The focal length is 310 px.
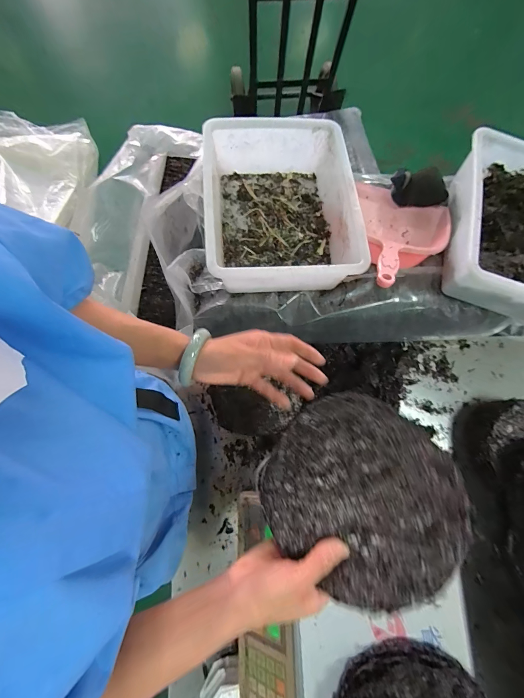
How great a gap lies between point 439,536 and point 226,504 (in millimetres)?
486

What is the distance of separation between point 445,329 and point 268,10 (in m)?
1.36

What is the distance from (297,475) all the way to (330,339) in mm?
412

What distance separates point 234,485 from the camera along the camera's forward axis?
69.6cm

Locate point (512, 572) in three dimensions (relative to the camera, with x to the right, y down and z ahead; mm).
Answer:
(517, 462, 658)

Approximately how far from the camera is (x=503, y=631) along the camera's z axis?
73.3cm

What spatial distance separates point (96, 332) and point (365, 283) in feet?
1.75

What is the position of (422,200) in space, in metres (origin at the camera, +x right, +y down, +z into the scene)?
(0.341, -0.317, 0.672)

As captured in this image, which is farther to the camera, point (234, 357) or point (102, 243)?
point (102, 243)

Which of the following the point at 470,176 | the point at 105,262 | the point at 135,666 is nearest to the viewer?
the point at 135,666

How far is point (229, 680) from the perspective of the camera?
564mm

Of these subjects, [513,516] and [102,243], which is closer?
[513,516]

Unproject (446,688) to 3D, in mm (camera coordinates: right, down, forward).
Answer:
(216, 398, 373)

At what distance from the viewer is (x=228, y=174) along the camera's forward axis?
705 millimetres

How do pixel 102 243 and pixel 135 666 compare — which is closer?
pixel 135 666

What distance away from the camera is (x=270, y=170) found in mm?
713

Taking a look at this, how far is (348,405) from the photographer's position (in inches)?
14.83

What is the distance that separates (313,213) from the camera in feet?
2.25

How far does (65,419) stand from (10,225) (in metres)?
0.15

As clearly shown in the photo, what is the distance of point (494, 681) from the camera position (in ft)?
2.27

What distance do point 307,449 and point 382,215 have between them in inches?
22.23

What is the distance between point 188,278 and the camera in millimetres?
613

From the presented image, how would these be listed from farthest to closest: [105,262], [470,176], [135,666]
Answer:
[105,262] > [470,176] > [135,666]
